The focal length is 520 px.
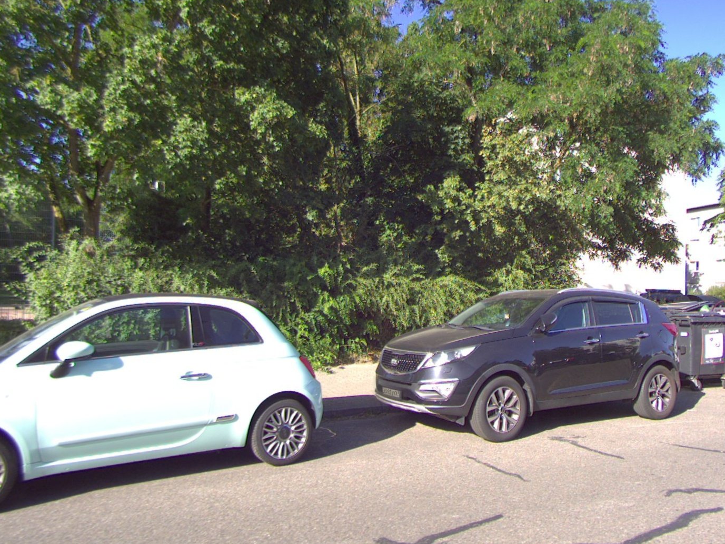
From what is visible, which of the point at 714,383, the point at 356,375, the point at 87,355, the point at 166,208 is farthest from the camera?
the point at 166,208

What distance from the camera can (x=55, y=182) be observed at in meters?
10.7

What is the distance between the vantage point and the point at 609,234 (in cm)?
1480

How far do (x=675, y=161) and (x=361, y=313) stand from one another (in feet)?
22.7

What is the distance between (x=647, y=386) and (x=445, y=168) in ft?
20.4

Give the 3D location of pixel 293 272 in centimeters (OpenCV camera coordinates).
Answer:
(-128, 1, 963)

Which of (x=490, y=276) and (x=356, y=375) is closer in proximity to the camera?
(x=356, y=375)

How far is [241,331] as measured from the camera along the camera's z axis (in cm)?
467

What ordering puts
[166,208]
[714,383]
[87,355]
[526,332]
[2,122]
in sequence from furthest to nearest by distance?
[166,208]
[714,383]
[2,122]
[526,332]
[87,355]

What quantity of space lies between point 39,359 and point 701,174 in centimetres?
1166

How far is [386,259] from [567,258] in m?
4.41

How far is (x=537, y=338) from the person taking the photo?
5.82 meters

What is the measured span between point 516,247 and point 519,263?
14.2 inches

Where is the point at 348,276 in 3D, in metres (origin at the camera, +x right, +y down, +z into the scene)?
(-0.28, 0.09, 10.26)

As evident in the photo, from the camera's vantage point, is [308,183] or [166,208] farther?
[166,208]

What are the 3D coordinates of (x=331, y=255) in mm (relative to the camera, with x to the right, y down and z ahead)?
(-602, -304, 10340)

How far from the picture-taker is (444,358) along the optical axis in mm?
5504

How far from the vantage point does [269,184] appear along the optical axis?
33.1ft

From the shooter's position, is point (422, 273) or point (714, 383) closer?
point (714, 383)

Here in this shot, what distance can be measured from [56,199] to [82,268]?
12.8 feet

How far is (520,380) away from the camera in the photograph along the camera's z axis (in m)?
5.69

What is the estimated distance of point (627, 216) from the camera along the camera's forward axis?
43.3ft

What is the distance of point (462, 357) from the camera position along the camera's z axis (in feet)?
17.7
